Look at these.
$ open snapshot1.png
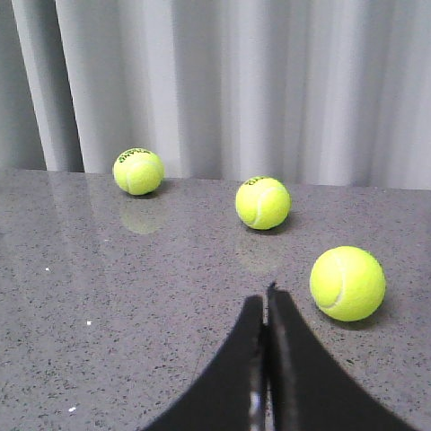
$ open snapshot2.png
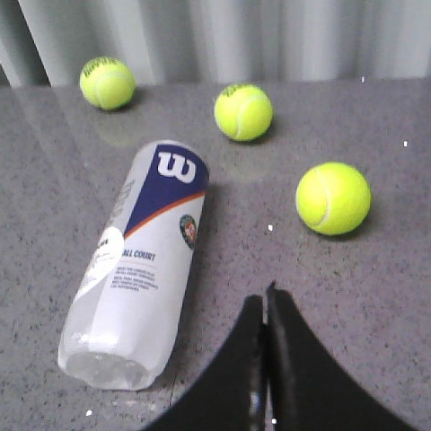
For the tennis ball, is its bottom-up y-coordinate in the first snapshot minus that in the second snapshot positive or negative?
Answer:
negative
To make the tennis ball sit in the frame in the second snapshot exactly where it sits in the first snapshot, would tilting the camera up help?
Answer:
yes
